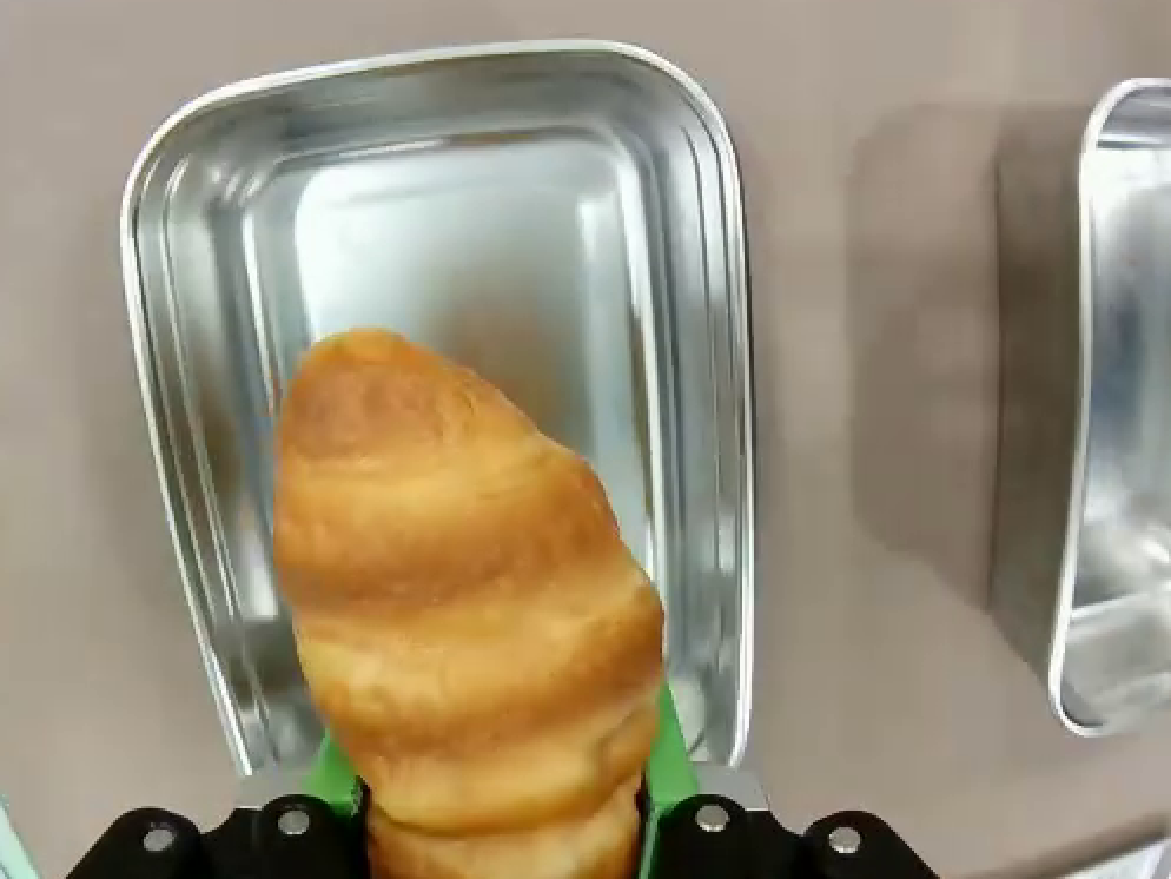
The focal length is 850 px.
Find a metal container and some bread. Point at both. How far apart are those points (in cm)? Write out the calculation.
Metal container: pixel (524, 206), depth ~ 21.1 cm
Bread: pixel (477, 613), depth ~ 10.3 cm
Difference in the image plane ~ 8.6 cm
Depth difference = 21.1 - 10.3 = 10.8 cm
Straight-line distance = sqrt(difference in the image plane**2 + depth difference**2) = sqrt(8.6**2 + 10.8**2) = 13.8 cm
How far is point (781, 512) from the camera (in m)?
0.240
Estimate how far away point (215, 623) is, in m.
0.189
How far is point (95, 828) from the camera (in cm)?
27.5
